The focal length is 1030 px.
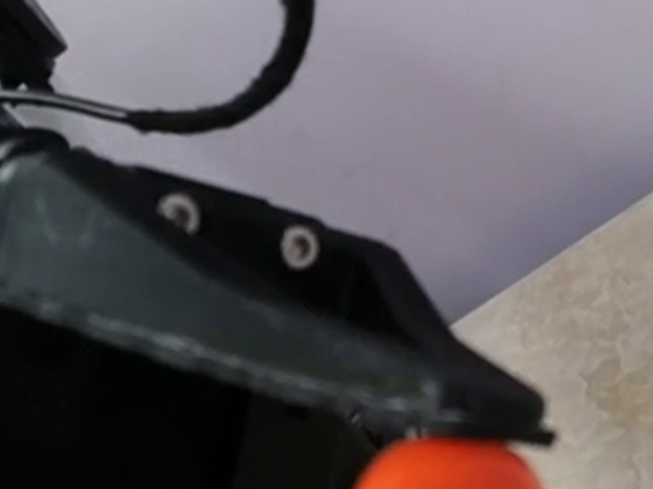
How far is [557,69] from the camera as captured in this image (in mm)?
786

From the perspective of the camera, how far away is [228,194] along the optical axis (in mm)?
157

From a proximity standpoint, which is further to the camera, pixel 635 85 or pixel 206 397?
pixel 635 85

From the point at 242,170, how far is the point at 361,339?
2.345 feet

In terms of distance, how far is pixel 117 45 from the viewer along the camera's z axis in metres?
0.778

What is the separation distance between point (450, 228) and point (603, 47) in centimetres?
19.2

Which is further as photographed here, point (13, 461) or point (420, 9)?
point (420, 9)

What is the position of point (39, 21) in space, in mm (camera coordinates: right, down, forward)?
(-145, -112, 506)

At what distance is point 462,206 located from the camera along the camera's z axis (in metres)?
0.828

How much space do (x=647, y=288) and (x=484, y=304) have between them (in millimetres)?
165

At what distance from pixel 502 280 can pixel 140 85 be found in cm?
33.7

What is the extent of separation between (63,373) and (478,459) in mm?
76

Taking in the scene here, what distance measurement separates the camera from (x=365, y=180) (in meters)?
0.820

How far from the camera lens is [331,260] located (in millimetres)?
160

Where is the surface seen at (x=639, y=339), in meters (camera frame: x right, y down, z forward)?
(0.195, 0.060, 0.622)

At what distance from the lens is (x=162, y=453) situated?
159mm

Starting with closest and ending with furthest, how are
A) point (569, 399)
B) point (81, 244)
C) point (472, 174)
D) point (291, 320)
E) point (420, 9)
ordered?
point (291, 320), point (81, 244), point (569, 399), point (420, 9), point (472, 174)

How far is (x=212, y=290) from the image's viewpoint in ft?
0.388

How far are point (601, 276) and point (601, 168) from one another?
13.4 centimetres

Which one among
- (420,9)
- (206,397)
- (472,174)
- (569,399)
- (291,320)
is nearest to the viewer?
(291,320)

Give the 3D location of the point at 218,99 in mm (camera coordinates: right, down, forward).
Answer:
(-84, -112, 795)

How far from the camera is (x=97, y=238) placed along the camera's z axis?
0.130 m

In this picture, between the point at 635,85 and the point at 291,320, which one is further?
the point at 635,85
